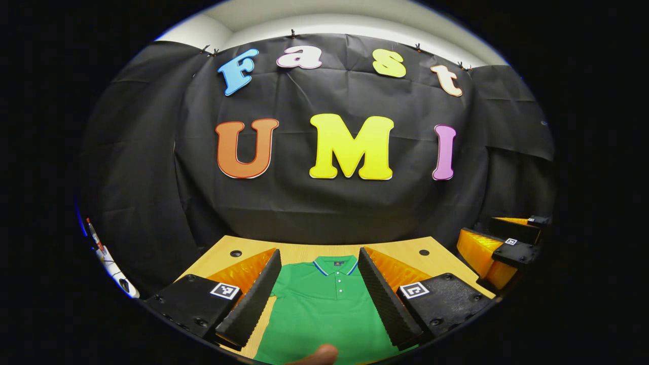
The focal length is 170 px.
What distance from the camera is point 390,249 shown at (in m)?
0.58

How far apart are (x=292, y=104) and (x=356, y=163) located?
399 millimetres

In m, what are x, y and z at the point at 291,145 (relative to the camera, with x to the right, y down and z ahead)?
(-0.129, -0.189, 0.629)

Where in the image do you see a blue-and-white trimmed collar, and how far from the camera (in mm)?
[322,267], 513 mm

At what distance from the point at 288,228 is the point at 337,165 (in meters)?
0.37

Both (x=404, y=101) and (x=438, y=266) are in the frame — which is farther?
(x=404, y=101)

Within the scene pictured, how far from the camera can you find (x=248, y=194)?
0.64 m

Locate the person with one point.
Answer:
[318,353]

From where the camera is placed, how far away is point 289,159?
0.63 metres

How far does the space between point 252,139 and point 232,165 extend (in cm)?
15.9

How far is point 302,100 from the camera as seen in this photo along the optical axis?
0.61m

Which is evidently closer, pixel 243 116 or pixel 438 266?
pixel 438 266

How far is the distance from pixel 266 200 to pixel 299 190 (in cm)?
15.1

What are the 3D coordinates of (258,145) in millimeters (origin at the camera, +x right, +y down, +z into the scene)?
(-276, -197, 627)

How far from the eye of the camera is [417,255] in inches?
20.44

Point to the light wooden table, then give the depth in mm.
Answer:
(304,251), 620 mm

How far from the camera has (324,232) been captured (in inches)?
26.39

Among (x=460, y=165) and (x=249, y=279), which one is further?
(x=460, y=165)

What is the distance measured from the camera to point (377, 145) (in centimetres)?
60.7

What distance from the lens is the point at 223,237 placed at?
25.56 inches
